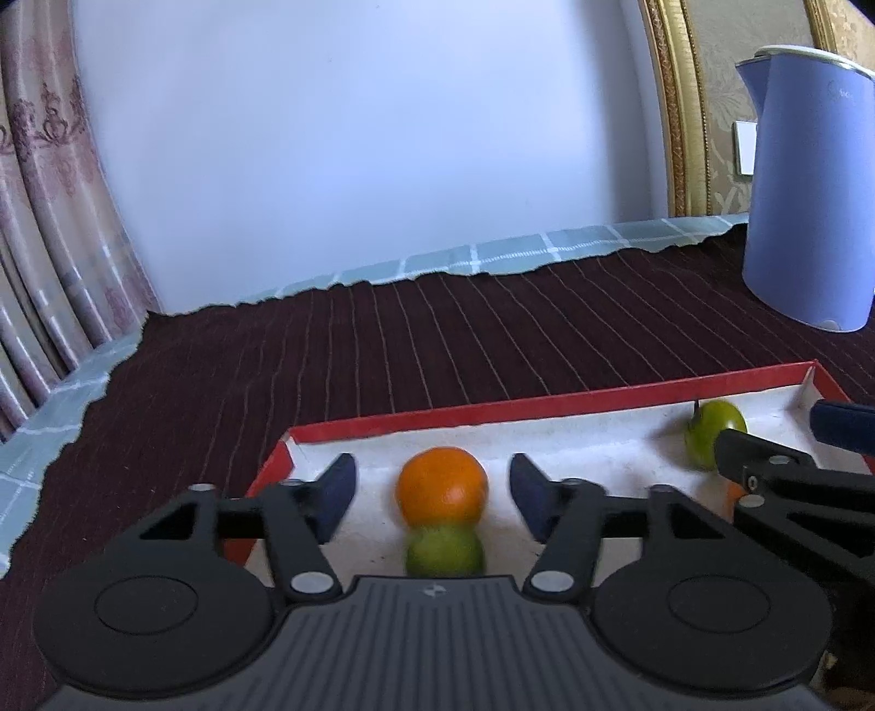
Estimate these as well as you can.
Given a 7 cm finger opening, is the orange at column 442, row 484 narrow enough?
Answer: Yes.
In comparison with the dark striped cloth at column 217, row 381, is the orange at column 442, row 484 positioned left or right in the photo?
Answer: right
Tell me whether the rough green lime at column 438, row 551 is left or right of the dark striped cloth at column 217, row 381 in the image.
Answer: right
Moving the rough green lime toward the dark striped cloth at column 217, row 381: up or down, as seen in the picture?
Answer: up
Relative to the camera, is the orange at column 442, row 484 closer or farther than the dark striped cloth at column 217, row 381?
Answer: closer
